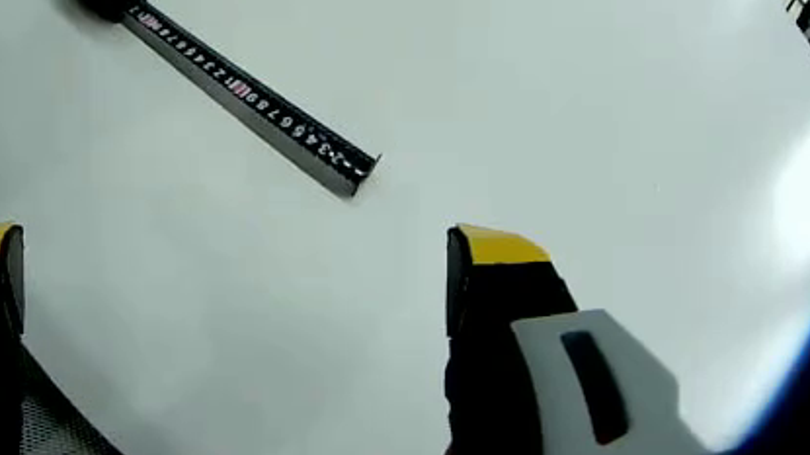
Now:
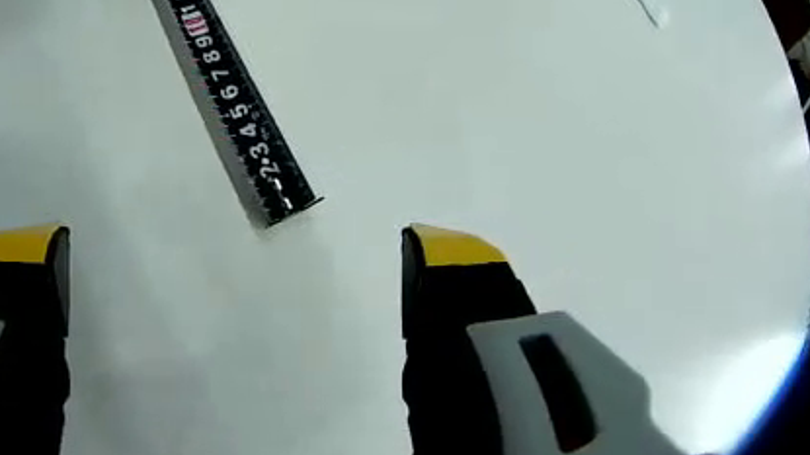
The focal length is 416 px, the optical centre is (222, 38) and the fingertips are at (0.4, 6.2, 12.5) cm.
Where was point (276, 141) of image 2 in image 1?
[332, 138]
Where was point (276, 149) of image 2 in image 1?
[334, 143]
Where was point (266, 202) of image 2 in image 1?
[347, 177]
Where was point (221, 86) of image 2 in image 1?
[279, 120]
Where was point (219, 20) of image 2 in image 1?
[255, 80]
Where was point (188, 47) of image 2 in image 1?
[244, 104]
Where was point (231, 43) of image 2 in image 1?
[271, 91]
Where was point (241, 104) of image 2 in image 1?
[298, 126]
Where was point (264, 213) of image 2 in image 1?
[348, 185]
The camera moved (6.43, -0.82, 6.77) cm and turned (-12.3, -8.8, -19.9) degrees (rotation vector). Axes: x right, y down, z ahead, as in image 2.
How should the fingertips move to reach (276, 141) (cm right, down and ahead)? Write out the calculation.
Match in image 1: (332, 138)
Lens distortion: small
Corrected for the turn = (332, 138) rotated by (12.3, 8.8, 19.9) degrees = (370, 93)
Parallax in x = 370 − 276 = 94 px
Pixels from centre = 370 − 222 = 148 px
Depth = (focal length × move right − pixels from centre × move ahead) ÷ parallax = (416 × 6.43 − 148 × 6.77) ÷ 94 = (2674.88 − 1001.96) ÷ 94 = 1672.92 ÷ 94 = 17.8 cm
Right of the camera = (x − centre x) × depth ÷ focal length = (276 − 222) × 17.8 ÷ 416 = 2.3 cm
Down from the camera = (y − centre y) × depth ÷ focal length = (141 − 38) × 17.8 ÷ 416 = 4.4 cm
From the fingertips = (right, down, depth) − fingertips = (2.3, 4.4, 17.8) − (0.4, 6.2, 12.5) = (1.9, -1.8, 5.3) cm
If I closed now, would that point be between the fingertips? no
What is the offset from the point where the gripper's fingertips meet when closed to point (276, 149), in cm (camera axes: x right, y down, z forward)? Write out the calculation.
Match in image 1: (334, 143)
Lens distortion: small
Corrected for the turn = (334, 143) rotated by (12.3, 8.8, 19.9) degrees = (370, 99)
Parallax in x = 370 − 276 = 94 px
Pixels from centre = 370 − 222 = 148 px
Depth = (focal length × move right − pixels from centre × move ahead) ÷ parallax = (416 × 6.43 − 148 × 6.77) ÷ 94 = (2674.88 − 1001.96) ÷ 94 = 1672.92 ÷ 94 = 17.8 cm
Right of the camera ≈ 2.4 cm
Down from the camera ≈ 4.9 cm
From the fingertips = (right, down, depth) − fingertips = (2.4, 4.9, 17.8) − (0.4, 6.2, 12.5) = (2.0, -1.3, 5.3) cm
If I closed now, would that point be between the fingertips? no
